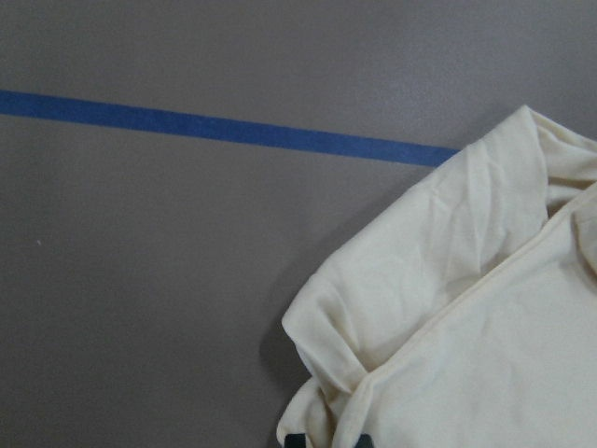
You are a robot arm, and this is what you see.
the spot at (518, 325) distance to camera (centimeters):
18.2
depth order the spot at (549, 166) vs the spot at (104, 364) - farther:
spot at (549, 166)
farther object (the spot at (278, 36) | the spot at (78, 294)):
spot at (278, 36)
